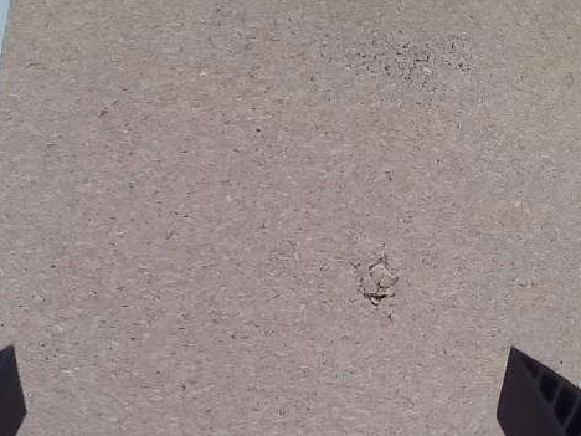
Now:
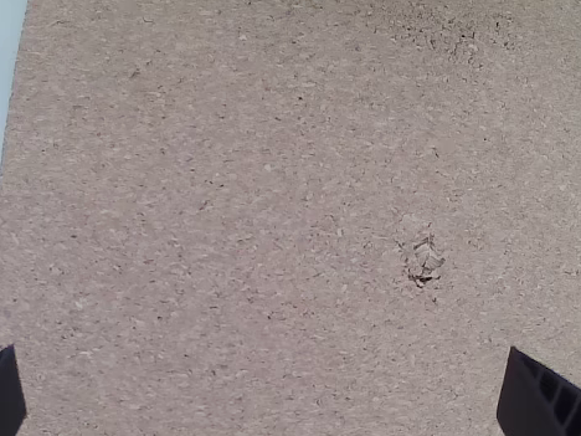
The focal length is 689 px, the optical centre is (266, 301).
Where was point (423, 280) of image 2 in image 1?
[378, 297]
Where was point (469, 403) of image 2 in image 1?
[426, 410]
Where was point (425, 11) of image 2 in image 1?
[380, 38]
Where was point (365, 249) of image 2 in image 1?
[322, 271]
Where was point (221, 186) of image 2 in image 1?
[186, 217]
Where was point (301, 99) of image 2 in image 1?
[258, 131]
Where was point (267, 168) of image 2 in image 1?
[228, 198]
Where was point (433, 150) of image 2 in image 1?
[387, 174]
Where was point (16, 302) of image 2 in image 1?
[4, 327]
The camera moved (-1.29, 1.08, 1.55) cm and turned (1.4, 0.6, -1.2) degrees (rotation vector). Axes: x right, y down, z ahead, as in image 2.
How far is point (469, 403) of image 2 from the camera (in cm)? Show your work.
Match in image 1: (426, 410)
Lens distortion: too large to triangulate
Depth by eye ≈ 19.3 cm
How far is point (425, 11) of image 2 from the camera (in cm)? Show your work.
Match in image 1: (380, 38)
Lens distortion: too large to triangulate
Depth by eye ≈ 18.7 cm
